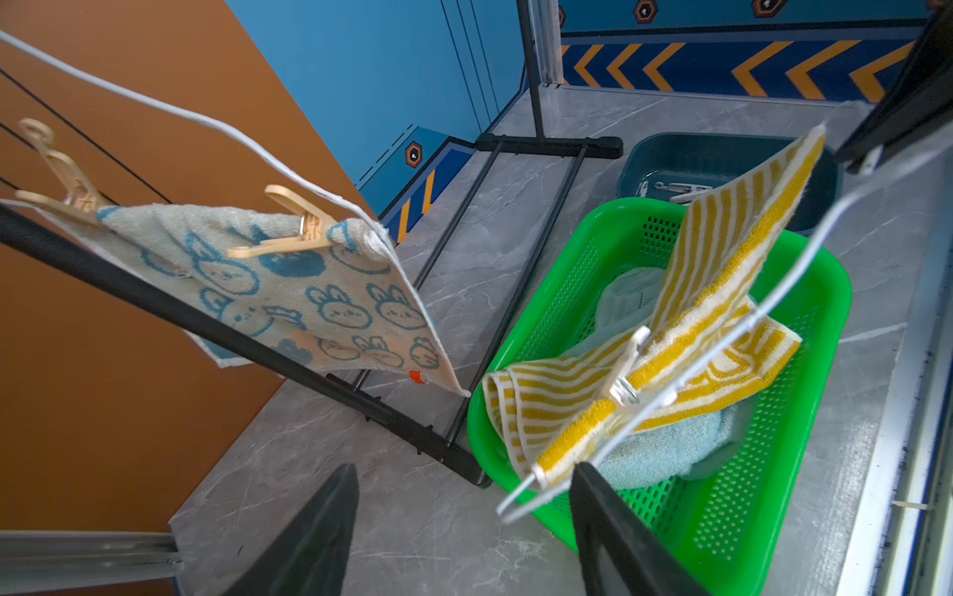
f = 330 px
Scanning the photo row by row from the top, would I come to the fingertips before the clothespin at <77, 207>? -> No.
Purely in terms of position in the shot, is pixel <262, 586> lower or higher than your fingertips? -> Lower.
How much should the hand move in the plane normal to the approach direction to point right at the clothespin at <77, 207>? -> Left 0.241 m, up 0.039 m.
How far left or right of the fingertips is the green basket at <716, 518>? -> Right 0.230 m.
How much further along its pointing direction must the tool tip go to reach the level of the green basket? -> 0.124 m.
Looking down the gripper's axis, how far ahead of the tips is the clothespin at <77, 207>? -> 0.145 m.
